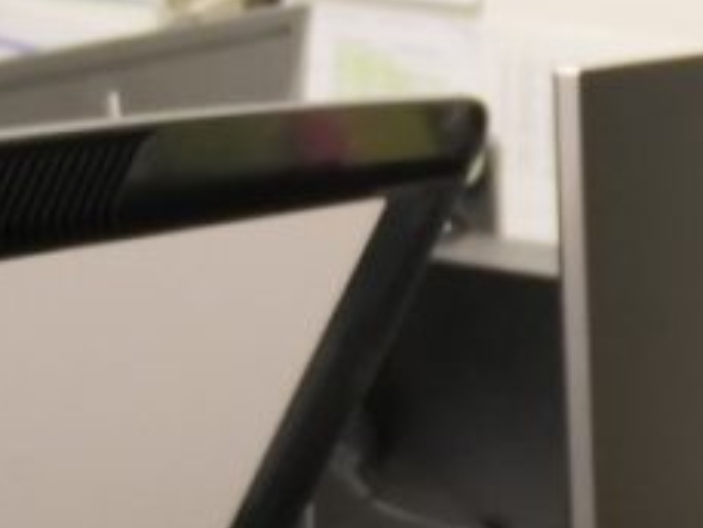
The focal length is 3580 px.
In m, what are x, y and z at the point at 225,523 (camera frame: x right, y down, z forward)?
(-0.04, 0.09, 1.24)

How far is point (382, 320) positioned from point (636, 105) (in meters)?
0.30

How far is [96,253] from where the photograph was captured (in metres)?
1.09

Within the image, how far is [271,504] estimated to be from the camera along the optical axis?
125 cm

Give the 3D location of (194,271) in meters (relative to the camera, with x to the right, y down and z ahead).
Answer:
(-0.05, 0.00, 1.13)

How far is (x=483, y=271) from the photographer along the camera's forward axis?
192cm

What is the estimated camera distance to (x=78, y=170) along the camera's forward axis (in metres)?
1.06

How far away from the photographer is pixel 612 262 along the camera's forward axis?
1485 millimetres

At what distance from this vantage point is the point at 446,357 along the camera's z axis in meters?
1.96

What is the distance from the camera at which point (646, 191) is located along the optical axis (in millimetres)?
1499

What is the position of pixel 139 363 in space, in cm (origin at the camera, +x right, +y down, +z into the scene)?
(-6, 3, 114)

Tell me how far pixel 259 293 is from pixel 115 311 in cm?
7

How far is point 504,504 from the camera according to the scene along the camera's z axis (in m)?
1.96

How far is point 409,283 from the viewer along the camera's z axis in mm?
1215
